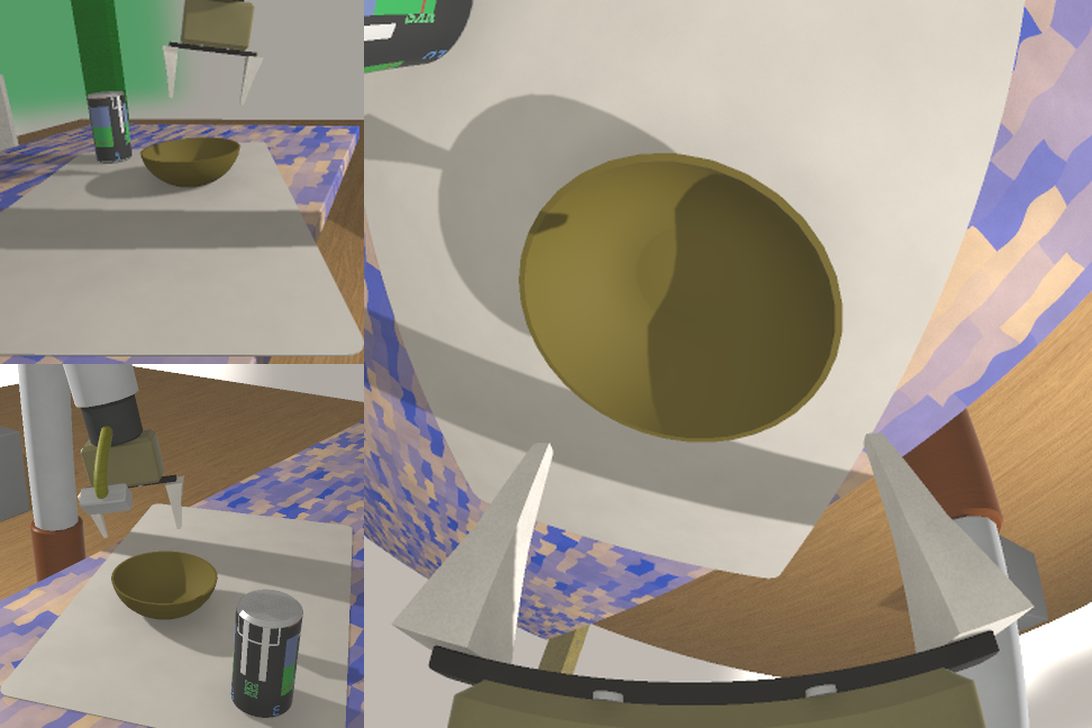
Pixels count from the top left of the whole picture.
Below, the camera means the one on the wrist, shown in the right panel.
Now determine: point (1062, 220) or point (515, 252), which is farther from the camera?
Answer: point (515, 252)
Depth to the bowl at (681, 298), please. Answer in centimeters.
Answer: 20.9
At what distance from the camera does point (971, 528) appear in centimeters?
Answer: 26.1
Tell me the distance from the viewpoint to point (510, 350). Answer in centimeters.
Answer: 25.5
